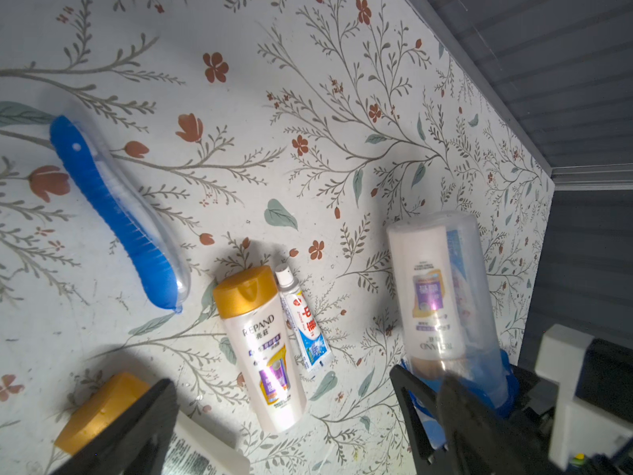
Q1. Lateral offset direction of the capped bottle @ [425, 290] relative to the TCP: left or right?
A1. right

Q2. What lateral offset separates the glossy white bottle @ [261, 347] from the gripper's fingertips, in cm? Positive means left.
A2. 2.8

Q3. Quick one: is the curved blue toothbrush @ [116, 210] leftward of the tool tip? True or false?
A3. true

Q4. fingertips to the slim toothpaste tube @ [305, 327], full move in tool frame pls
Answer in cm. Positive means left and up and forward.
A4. [-0.2, -6.6, 9.8]

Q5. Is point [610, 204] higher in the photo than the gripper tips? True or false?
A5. true

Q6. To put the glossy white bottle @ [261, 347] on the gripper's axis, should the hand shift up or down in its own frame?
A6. down

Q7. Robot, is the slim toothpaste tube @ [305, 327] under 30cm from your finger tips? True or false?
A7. true

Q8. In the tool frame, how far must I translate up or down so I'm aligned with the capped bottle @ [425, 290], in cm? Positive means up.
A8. -3.2

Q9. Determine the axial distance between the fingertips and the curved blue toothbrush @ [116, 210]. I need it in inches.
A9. 2.6

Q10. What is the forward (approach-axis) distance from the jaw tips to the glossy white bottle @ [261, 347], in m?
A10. 0.069

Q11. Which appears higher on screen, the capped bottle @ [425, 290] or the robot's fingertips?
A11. the capped bottle @ [425, 290]

